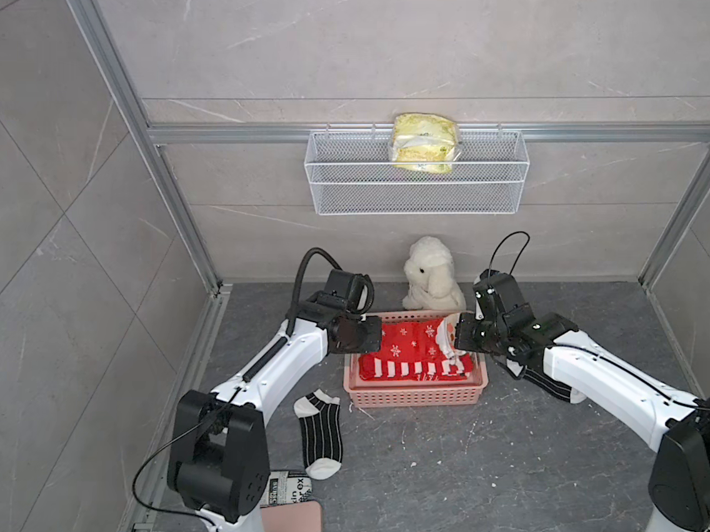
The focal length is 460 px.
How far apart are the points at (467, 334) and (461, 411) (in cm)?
25.6
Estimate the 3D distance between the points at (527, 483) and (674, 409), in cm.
45.3
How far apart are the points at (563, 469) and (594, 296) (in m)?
0.499
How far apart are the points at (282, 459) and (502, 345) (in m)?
0.529
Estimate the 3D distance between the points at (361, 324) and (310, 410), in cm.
28.4
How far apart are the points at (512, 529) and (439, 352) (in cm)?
35.3
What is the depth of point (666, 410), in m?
0.496
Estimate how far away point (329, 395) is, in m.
1.006
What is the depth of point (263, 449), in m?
0.506
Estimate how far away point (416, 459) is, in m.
0.917
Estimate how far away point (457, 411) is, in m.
0.982
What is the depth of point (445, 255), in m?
0.997
